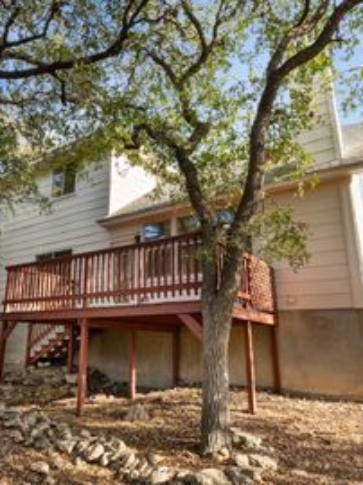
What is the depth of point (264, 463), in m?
4.816
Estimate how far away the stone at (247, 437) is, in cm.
537.5
